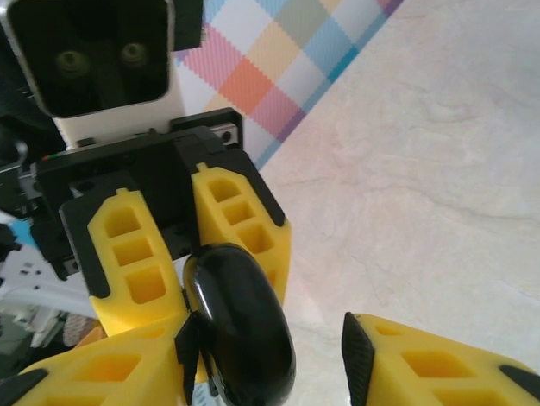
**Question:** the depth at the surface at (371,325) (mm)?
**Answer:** Approximately 80 mm.

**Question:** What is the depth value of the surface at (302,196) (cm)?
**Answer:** Approximately 60.2 cm.

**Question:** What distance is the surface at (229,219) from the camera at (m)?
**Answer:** Approximately 0.124 m.

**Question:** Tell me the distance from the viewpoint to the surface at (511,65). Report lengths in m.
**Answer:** Approximately 0.430 m.

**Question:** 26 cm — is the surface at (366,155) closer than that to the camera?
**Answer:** Nope.

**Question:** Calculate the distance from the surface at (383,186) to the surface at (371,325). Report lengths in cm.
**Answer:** Approximately 43.1 cm.

